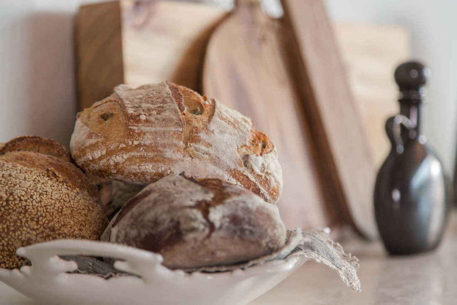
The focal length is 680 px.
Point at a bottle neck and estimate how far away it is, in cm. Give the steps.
Location: (412, 117)
Edge pixels: (406, 142), (411, 100)
Size in pixels = sqrt((411 - 406)^2 + (142 - 100)^2) = 42 px
Actual size: about 5.8 cm
Depth = focal length * actual size / size in pixels = 680 * 5.8 / 42 = 93.9 cm
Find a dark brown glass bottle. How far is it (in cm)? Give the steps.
Location: (411, 175)
Edge pixels: (410, 61), (411, 254)
Size in pixels = sqrt((411 - 410)^2 + (254 - 61)^2) = 193 px
Actual size: about 26.3 cm
Depth = focal length * actual size / size in pixels = 680 * 26.3 / 193 = 92.7 cm
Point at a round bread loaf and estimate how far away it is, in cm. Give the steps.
Location: (174, 140)
Edge pixels: (75, 124), (276, 157)
Size in pixels = sqrt((276 - 75)^2 + (157 - 124)^2) = 204 px
Actual size: about 19.1 cm
Depth = focal length * actual size / size in pixels = 680 * 19.1 / 204 = 63.7 cm
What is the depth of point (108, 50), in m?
0.860
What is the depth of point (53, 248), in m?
0.557
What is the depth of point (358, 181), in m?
1.051
